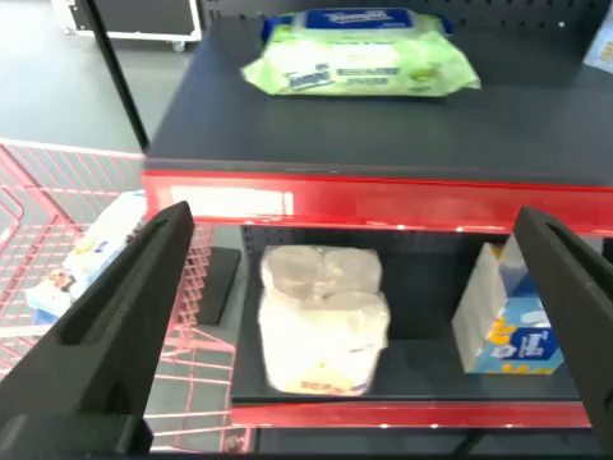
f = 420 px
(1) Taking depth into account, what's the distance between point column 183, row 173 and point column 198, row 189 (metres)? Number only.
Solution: 0.016
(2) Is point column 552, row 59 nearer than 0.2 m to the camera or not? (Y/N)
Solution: N
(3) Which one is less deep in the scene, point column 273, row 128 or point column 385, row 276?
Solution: point column 273, row 128
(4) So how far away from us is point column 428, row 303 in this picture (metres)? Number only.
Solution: 0.732
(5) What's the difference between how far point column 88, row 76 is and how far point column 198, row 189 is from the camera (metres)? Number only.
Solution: 1.988
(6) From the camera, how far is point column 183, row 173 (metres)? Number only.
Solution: 0.319
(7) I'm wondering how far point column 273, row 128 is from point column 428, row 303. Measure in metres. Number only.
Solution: 0.498
